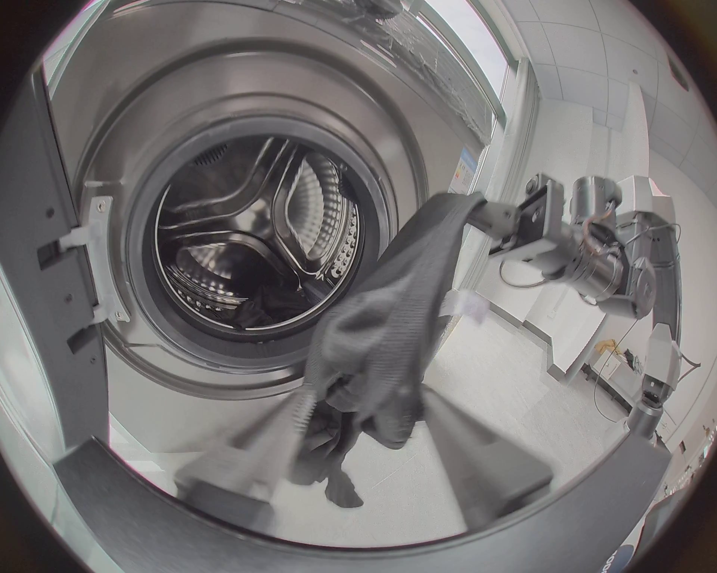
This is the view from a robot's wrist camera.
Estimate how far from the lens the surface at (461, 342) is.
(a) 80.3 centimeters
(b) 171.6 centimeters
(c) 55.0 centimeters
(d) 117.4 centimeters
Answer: (d)
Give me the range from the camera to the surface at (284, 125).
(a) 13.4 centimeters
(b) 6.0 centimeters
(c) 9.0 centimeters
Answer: (a)
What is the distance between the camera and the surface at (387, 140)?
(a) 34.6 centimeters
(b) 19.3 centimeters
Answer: (b)
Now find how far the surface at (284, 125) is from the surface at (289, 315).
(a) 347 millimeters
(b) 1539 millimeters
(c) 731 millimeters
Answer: (a)
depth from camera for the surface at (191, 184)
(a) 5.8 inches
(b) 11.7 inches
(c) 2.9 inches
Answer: (b)
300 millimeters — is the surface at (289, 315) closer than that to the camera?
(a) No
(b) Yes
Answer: (a)
